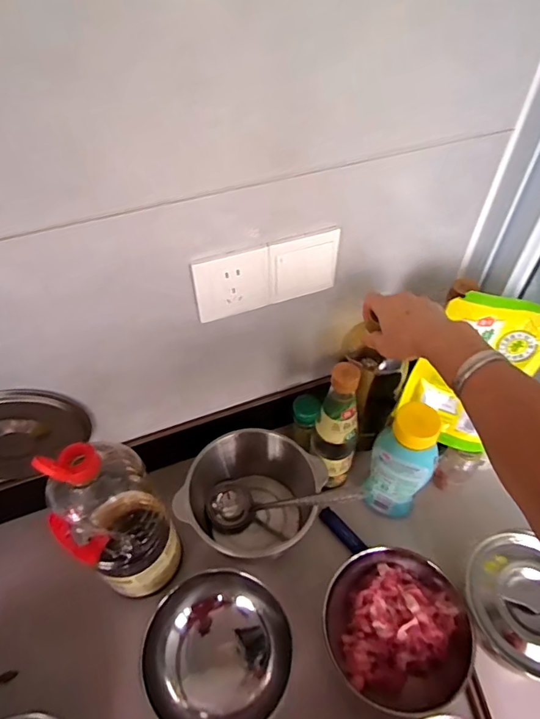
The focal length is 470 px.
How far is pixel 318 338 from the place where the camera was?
640 millimetres

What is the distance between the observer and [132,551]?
20.64 inches

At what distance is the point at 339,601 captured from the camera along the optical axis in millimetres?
610

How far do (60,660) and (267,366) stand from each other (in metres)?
0.471

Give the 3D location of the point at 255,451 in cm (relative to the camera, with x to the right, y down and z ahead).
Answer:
(-2.1, 12.7, 65.4)

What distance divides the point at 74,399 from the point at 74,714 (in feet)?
1.285

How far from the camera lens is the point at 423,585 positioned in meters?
0.603

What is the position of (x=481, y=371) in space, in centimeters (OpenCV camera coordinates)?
(17.5, 1.0, 39.3)

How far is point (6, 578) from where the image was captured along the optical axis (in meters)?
0.657

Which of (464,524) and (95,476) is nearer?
(95,476)

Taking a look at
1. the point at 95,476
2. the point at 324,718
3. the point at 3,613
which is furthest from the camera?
the point at 3,613

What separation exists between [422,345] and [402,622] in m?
0.342

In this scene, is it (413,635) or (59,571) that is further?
(59,571)

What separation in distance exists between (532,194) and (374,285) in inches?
8.13

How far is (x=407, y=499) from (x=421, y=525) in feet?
0.234

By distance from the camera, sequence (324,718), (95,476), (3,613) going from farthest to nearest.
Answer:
(3,613), (324,718), (95,476)

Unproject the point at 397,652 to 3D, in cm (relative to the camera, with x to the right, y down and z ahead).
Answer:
(15.0, 34.4, 55.7)

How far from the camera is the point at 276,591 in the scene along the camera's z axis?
2.113 ft

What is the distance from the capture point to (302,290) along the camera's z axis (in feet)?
1.875

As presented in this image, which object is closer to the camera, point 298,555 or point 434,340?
point 434,340

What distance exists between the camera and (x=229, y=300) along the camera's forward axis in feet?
1.777

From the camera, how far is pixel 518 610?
54.1cm

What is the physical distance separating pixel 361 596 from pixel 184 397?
33.5cm
